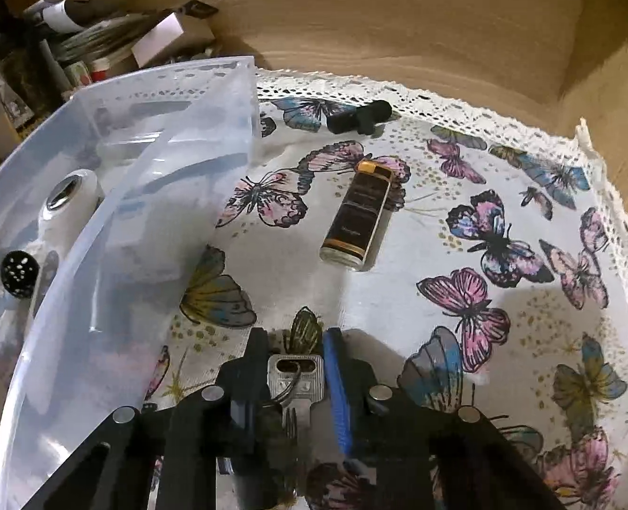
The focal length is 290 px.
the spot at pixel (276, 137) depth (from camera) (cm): 21.5
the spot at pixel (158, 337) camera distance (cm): 11.6
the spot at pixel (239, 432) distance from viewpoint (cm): 6.4
